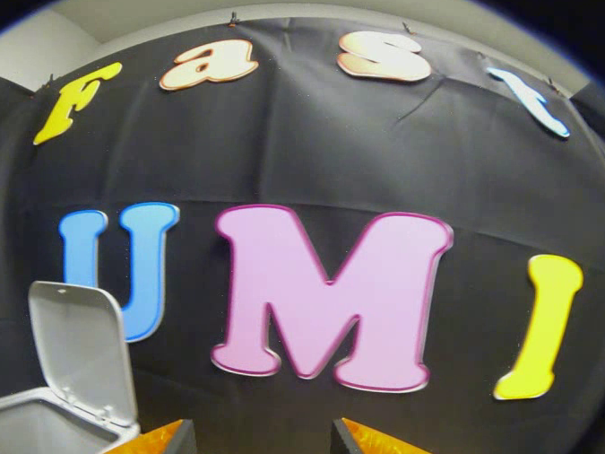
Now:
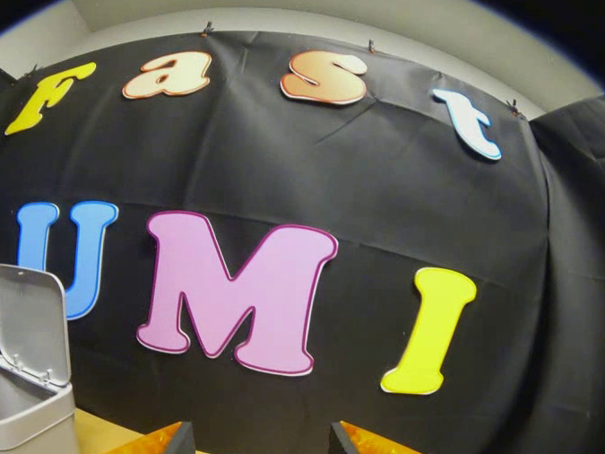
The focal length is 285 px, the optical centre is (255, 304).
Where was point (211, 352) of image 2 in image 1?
[307, 372]
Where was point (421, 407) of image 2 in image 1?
[526, 412]
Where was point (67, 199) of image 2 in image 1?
[115, 204]
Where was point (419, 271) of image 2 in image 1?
[532, 259]
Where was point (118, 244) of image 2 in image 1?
[182, 250]
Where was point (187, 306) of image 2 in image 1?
[275, 318]
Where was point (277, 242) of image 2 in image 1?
[381, 234]
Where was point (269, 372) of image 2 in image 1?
[376, 391]
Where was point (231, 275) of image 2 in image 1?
[328, 277]
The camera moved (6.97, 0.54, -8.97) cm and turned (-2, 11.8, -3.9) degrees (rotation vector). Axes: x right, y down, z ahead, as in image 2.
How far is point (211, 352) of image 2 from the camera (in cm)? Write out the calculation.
Same point in image 1: (307, 372)
Lens distortion: too large to triangulate
Estimated depth: about 53.1 cm
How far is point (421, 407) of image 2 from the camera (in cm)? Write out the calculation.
Same point in image 1: (526, 412)
Lens distortion: too large to triangulate
Estimated depth: about 51.9 cm
